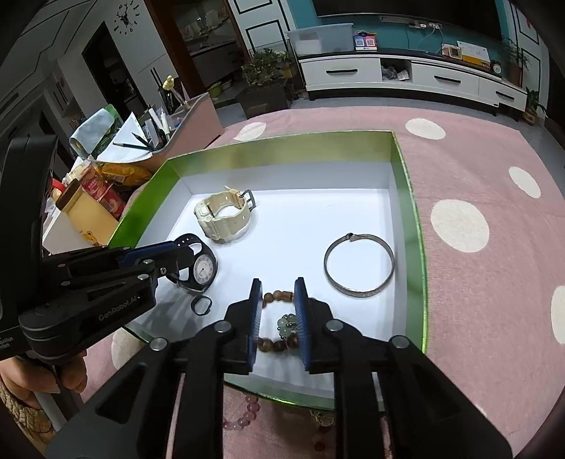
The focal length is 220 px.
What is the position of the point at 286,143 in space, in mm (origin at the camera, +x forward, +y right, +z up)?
(204, 7, 85)

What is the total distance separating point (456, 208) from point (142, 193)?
35.9 cm

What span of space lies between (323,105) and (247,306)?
5.517 feet

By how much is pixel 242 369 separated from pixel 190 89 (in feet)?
9.06

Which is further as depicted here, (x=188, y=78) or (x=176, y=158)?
(x=188, y=78)

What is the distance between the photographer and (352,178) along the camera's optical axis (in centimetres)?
21.7

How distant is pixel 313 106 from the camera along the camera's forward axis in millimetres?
1454

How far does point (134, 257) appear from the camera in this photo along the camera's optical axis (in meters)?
0.14

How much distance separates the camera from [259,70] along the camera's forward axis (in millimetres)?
1446

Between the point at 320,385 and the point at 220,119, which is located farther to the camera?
the point at 220,119

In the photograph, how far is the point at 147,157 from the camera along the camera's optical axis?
326mm

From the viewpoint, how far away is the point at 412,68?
99.8 centimetres

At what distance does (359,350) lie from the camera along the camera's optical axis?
63 mm

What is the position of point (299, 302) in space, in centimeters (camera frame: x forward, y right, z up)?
(10.1, 1.0, -3.5)

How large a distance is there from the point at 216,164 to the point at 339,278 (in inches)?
7.37

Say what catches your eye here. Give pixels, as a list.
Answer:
- thin silver metal bangle (358, 267)
